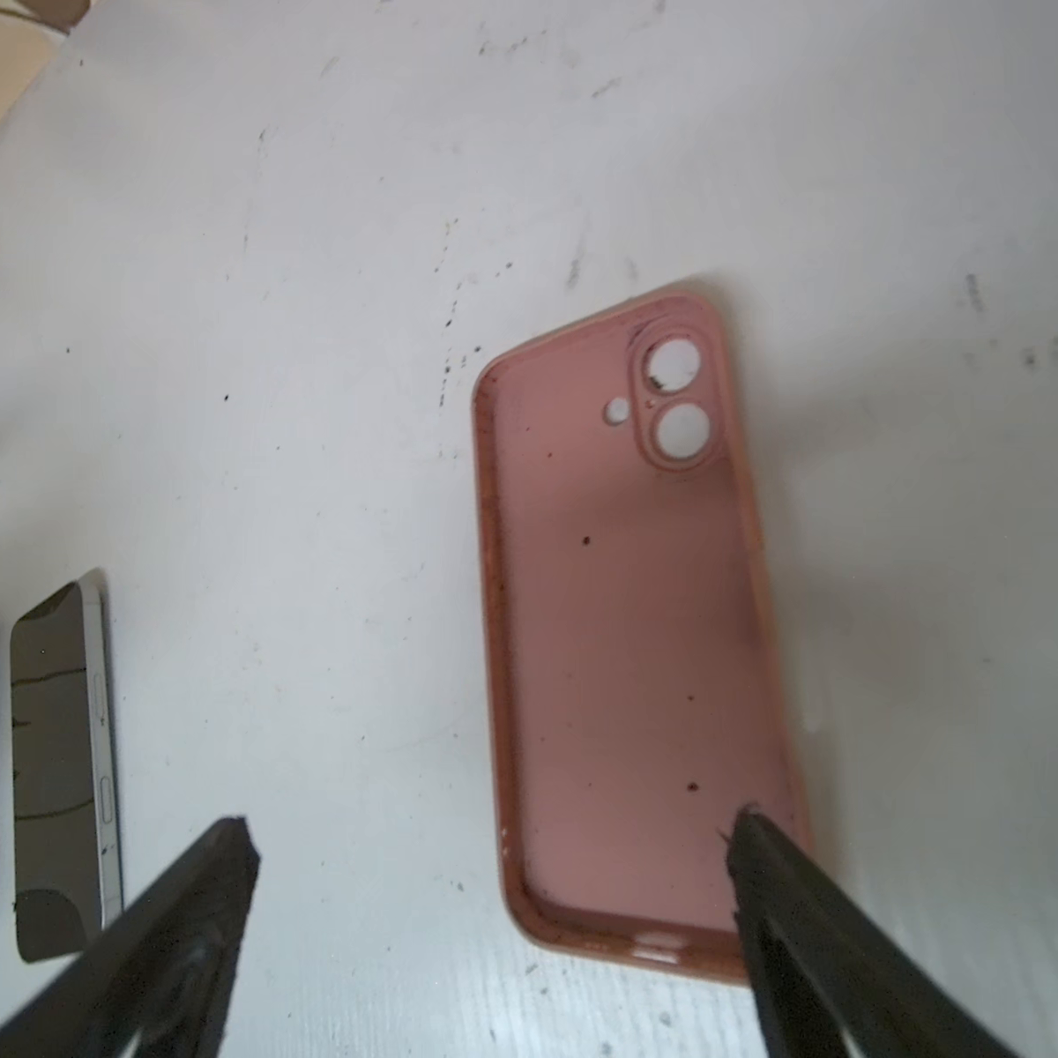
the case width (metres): 0.075
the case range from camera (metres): 0.156
